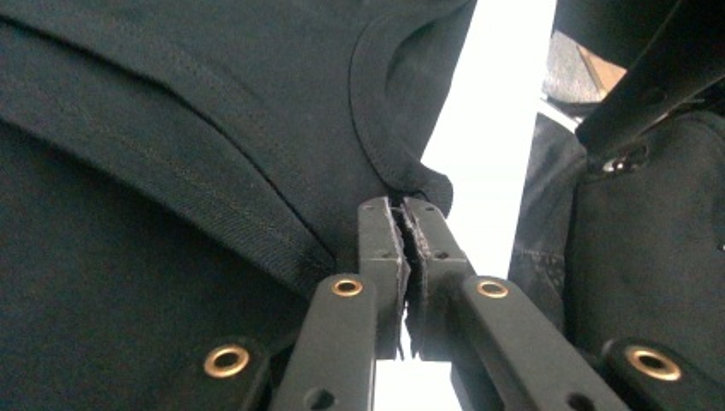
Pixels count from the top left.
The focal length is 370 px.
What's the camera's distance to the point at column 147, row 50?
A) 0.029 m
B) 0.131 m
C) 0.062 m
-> B) 0.131 m
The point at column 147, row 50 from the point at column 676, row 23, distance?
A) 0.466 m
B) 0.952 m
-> A) 0.466 m
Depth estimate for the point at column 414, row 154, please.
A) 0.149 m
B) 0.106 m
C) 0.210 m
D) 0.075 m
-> A) 0.149 m
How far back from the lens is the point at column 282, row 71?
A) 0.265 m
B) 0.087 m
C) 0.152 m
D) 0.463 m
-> C) 0.152 m
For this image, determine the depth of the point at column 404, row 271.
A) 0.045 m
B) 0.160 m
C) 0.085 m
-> C) 0.085 m
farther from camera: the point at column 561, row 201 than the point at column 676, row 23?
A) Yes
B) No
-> B) No
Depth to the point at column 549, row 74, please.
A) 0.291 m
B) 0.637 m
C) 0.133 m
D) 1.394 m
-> D) 1.394 m
